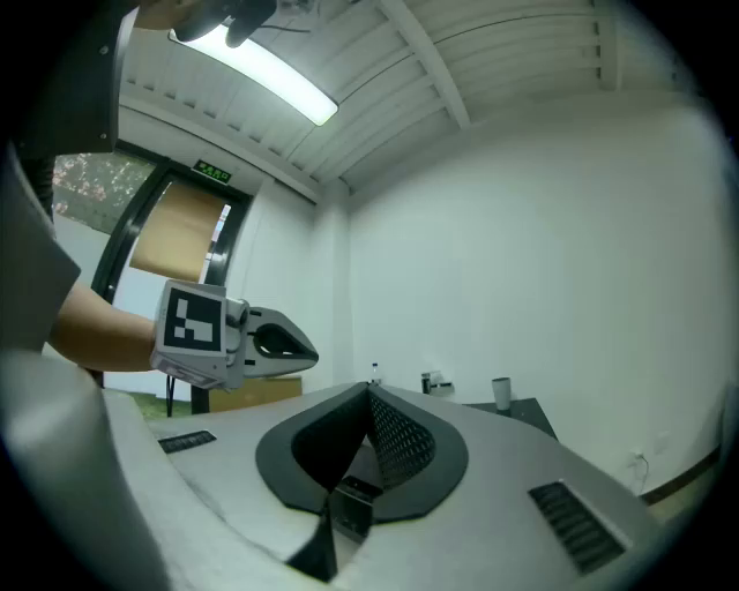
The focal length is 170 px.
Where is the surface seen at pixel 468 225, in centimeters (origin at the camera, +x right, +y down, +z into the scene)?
(67.0, -46.7, 104.6)

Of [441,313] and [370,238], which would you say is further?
[370,238]

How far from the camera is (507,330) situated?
0.774 meters

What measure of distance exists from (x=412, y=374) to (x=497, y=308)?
646 millimetres

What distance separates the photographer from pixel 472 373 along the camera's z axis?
832 millimetres

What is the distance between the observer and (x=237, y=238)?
1539 mm

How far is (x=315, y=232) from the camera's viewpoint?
6.121ft

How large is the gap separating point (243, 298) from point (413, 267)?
4.578ft

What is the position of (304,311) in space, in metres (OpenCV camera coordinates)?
(-0.624, 0.159, 1.618)

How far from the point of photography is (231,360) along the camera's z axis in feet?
0.511

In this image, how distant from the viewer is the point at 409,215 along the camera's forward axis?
138.7cm

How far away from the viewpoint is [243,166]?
1.511m

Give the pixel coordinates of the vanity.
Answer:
[525,412]

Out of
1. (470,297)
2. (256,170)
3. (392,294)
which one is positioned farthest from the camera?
(256,170)

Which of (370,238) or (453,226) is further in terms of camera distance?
(370,238)

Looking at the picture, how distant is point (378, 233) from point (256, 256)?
1148mm

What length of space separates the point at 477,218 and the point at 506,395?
1.057 metres

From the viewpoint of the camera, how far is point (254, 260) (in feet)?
4.655
